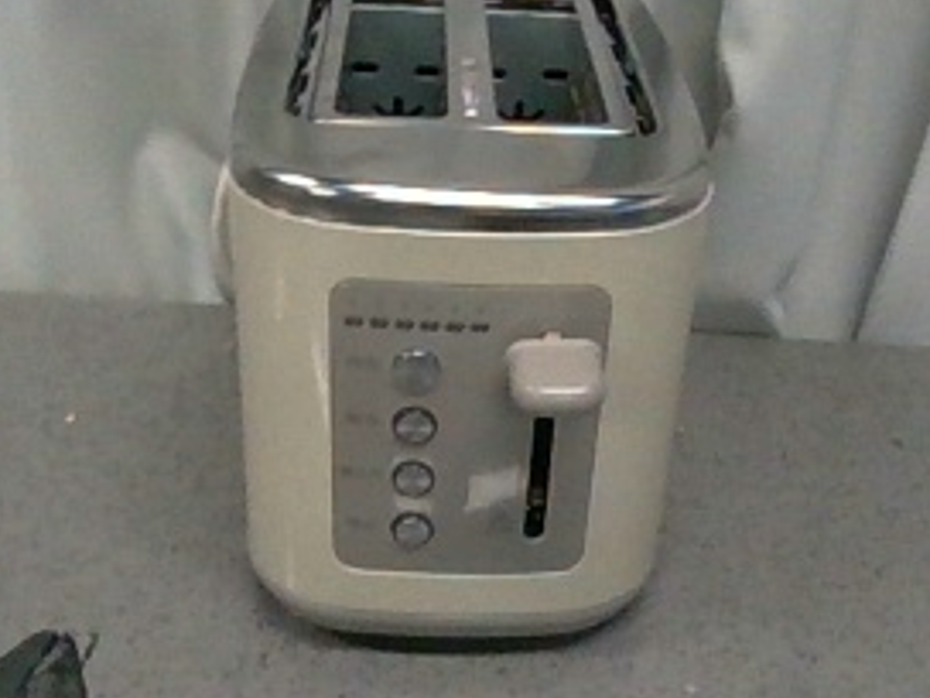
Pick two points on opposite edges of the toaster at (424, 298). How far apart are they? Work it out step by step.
True size ≈ 14.2 cm
Edge pixels: (232, 286), (690, 315)
Size in pixels = √((690 − 232)² + (315 − 286)²) = 459 px
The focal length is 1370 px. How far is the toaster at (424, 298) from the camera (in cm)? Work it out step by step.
Depth = focal length × true size ÷ size in pixels = 1370 × 14.2 ÷ 459 = 42.4 cm
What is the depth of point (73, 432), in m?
0.602
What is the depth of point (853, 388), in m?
0.675
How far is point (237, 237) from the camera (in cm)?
41.9
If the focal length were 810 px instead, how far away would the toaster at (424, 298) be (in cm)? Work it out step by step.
Depth = focal length × true size ÷ size in pixels = 810 × 14.2 ÷ 459 = 25.1 cm
